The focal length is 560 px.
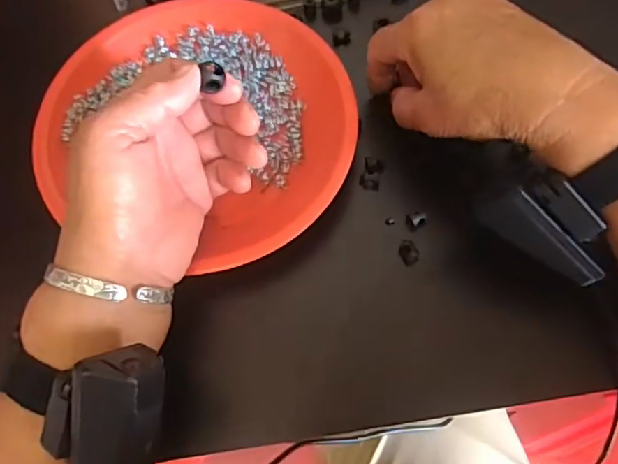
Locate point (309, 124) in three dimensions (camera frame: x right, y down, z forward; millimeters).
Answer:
(0, -71, 365)

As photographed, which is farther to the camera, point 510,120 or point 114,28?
point 114,28

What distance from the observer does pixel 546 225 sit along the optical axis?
27.3cm

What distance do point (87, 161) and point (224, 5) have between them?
0.190 meters

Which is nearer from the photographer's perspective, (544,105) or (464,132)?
(544,105)

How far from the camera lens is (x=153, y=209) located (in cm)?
26.0

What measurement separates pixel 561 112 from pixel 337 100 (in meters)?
0.142

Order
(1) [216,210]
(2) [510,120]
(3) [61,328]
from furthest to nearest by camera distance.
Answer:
(1) [216,210] > (2) [510,120] > (3) [61,328]

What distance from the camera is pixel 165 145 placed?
11.55 inches

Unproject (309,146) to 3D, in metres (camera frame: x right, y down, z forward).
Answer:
(0.000, -0.055, 0.359)

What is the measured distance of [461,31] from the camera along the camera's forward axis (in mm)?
281

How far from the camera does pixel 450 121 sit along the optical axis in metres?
0.295

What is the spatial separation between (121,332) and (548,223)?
0.212 meters

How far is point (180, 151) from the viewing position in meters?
0.300

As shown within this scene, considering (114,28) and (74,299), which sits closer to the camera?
(74,299)

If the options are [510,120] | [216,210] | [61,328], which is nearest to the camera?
[61,328]

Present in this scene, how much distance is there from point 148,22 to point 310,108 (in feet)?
0.422

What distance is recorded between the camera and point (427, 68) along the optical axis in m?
0.291

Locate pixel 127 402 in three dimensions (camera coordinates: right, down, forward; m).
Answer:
(-0.070, 0.065, 0.216)

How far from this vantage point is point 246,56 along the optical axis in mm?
382

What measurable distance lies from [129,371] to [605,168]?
0.228m

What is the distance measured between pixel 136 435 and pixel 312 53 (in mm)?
256

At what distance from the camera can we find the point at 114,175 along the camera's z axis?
0.247 meters
